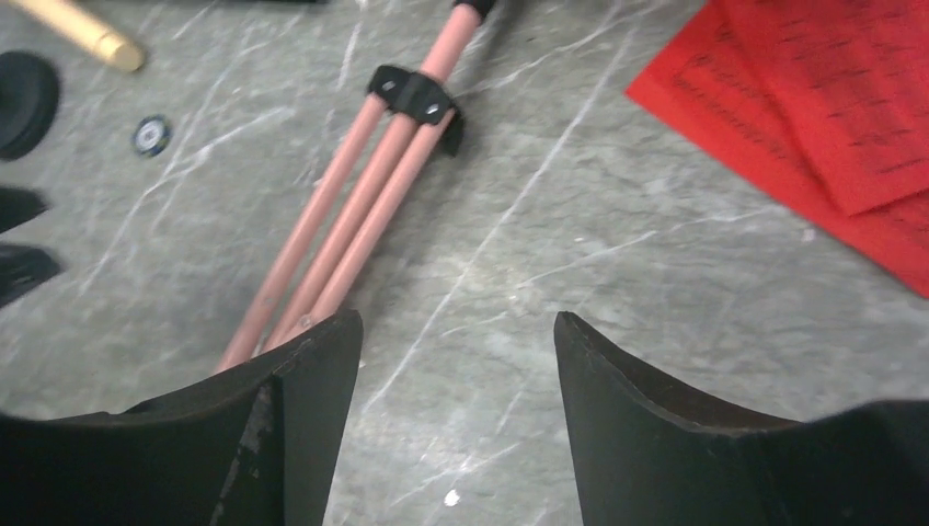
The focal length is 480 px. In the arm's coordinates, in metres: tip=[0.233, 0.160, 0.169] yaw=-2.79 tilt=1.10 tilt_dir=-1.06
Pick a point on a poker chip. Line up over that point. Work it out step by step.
Poker chip: pixel (152, 132)
Where the gripper would land: (538, 342)
Offset right in the image ≈ -0.338 m
Offset up in the image ≈ 0.187 m
Image right, in the arm's axes = (cos(yaw), sin(yaw)) = (cos(-2.79), sin(-2.79)) = (-0.939, -0.344)
Image up, in the arm's axes = (-sin(yaw), cos(yaw)) = (0.344, -0.939)
Move = offset right × image right + offset up × image up = -0.338 × (-0.939, -0.344) + 0.187 × (0.344, -0.939) = (0.382, -0.059) m
New position = tip + move = (0.233, 0.160) + (0.382, -0.059) = (0.615, 0.101) m
Length of the move = √(0.382² + (-0.059)²) = 0.387 m
Already lined up (within 0.02 m)? 0.387 ≥ 0.02, so no
